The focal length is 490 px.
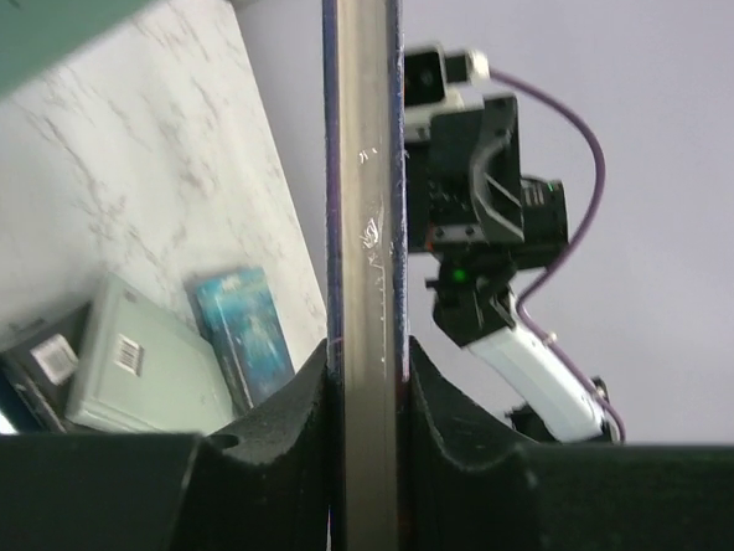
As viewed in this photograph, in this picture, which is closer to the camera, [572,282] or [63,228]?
[63,228]

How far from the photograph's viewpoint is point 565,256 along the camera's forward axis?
1.315ft

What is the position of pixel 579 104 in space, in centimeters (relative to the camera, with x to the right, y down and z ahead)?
(33.7, -27.0, 75.8)

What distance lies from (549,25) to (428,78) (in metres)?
0.52

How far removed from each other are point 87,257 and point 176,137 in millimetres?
241

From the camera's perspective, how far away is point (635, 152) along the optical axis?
2.453 ft

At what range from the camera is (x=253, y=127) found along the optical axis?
86.0 cm

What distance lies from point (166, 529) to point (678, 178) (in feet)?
2.88

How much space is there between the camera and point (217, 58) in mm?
809

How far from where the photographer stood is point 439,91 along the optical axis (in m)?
0.36

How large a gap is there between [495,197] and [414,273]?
1.971 ft

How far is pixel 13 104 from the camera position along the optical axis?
0.48 meters

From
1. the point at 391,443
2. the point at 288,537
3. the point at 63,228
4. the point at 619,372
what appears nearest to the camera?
the point at 288,537

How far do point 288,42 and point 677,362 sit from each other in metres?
0.89

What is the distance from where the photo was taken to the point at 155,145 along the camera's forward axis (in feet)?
2.10

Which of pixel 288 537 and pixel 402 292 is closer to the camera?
pixel 288 537

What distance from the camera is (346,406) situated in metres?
0.10

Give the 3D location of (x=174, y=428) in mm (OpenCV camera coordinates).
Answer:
(-196, 156, 495)

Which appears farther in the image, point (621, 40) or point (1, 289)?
point (621, 40)

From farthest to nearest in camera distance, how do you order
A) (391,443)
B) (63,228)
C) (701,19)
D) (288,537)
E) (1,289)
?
(701,19) → (63,228) → (1,289) → (391,443) → (288,537)

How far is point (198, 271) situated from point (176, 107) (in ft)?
0.79

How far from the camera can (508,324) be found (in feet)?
1.47

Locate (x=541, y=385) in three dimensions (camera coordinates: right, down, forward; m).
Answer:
(0.177, 0.112, 0.491)
